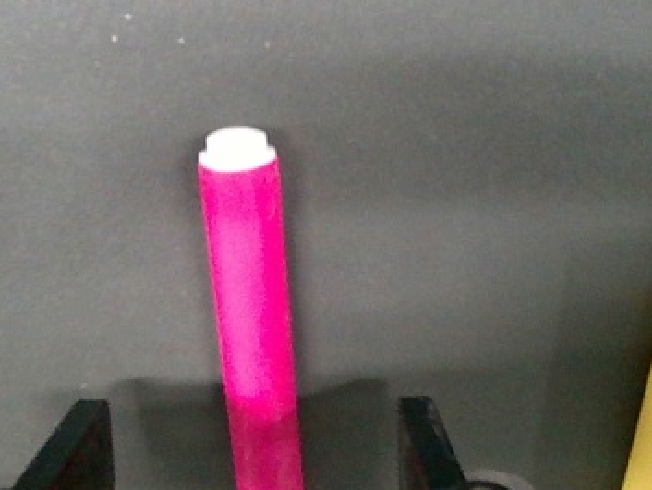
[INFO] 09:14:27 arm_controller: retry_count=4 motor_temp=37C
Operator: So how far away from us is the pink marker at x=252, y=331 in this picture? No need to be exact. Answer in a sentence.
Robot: I'd estimate 154 mm.
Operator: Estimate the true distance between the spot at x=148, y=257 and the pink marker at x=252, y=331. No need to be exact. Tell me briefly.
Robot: About 28 mm, straight-line.
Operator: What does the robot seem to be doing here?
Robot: Reaching to grasp an object
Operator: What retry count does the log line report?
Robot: The log line reports a retry count of 4.
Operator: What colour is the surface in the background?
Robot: The surface is dark grey.
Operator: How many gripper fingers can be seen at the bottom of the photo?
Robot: There are two gripper fingers visible.
